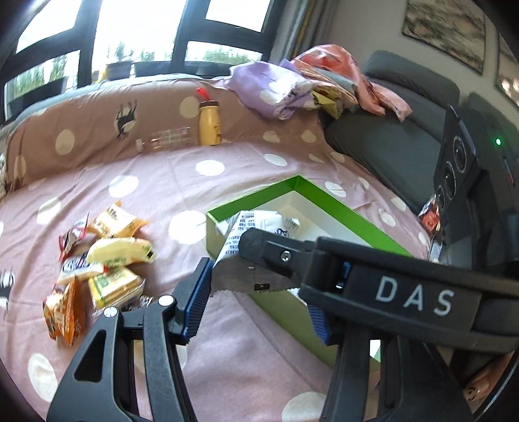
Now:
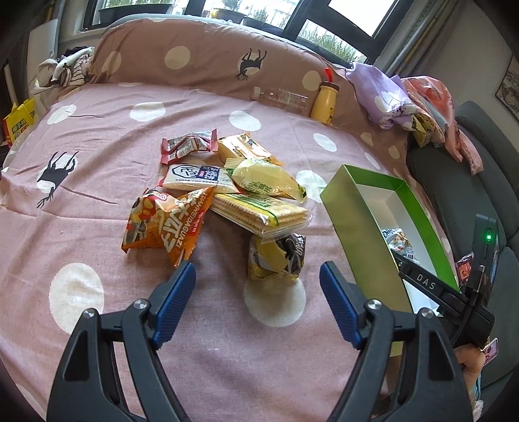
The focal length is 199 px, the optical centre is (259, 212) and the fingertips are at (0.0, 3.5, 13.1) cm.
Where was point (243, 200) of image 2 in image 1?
[97, 283]
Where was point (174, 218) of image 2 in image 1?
[57, 312]
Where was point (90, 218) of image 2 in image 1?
[31, 320]
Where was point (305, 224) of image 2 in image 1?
[141, 289]
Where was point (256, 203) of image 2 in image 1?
[102, 283]
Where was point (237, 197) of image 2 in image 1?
[97, 279]
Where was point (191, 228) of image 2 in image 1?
[71, 315]
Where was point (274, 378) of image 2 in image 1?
out of view
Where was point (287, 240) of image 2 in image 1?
[129, 308]
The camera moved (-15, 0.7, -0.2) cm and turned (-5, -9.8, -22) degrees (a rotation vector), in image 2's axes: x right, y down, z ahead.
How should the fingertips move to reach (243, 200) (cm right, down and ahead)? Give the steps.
Match in image 1: (97, 283)
Lens distortion: too large to triangulate
Depth by eye ≈ 18.9 cm
Right of the camera = (x − centre x) × depth / focal length = (243 − 259) × 18.9 / 199 = -1.5 cm
Down from the camera = (y − centre y) × depth / focal length = (200 − 212) × 18.9 / 199 = -1.1 cm
From the fingertips = (right, down, depth) − fingertips = (-1.5, -1.1, 18.9) − (0.0, 3.5, 13.1) = (-1.5, -4.6, 5.8) cm
Between the fingers? no
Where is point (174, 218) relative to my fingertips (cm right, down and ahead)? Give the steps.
Match in image 1: (57, 312)
Lens distortion: too large to triangulate
Depth by eye ≈ 14.8 cm
Right of the camera ≈ -6.8 cm
Down from the camera ≈ 0.5 cm
From the fingertips = (right, down, depth) − fingertips = (-6.8, 0.5, 14.8) − (0.0, 3.5, 13.1) = (-6.8, -3.0, 1.7) cm
Between the fingers? no
